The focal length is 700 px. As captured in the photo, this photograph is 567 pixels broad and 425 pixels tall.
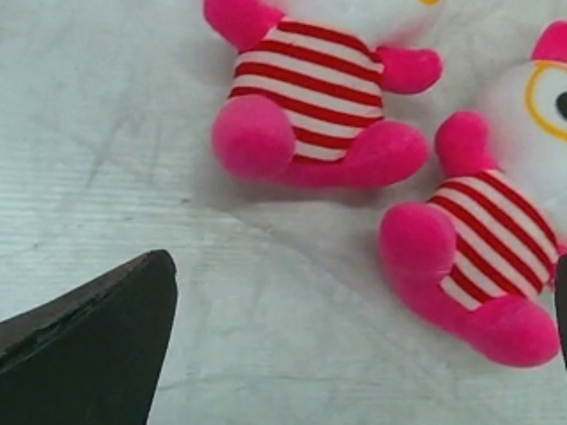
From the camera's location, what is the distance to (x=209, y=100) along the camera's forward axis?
39.2cm

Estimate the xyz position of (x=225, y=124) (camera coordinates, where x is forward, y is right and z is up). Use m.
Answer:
(0.314, -0.024, 0.039)

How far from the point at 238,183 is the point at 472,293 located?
0.139 m

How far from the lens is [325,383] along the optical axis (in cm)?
38.2

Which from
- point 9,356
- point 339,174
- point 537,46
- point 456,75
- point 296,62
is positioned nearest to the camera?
point 9,356

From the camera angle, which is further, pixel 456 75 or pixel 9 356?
pixel 456 75

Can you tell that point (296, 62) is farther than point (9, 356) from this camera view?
Yes

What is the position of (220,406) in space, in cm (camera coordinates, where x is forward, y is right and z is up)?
(37.0, -3.1, -9.9)

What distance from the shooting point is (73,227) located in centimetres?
36.9

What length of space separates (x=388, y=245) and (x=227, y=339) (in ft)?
0.332

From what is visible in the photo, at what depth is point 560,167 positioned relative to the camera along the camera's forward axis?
34.3 cm

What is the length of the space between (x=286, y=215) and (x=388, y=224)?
0.245 feet

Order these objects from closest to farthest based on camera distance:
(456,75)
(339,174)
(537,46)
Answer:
(339,174)
(537,46)
(456,75)

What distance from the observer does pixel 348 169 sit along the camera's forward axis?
1.165 ft

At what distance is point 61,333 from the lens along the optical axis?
0.342 feet

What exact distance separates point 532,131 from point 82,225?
23.5 centimetres

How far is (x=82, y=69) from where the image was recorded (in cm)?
38.2

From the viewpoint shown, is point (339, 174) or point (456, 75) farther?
point (456, 75)

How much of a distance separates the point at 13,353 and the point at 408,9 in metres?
0.295

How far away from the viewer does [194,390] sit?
1.209 ft

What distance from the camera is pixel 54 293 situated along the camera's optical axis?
0.364 meters

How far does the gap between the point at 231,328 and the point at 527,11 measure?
0.915ft

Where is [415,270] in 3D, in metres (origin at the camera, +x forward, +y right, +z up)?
(0.340, 0.065, -0.028)
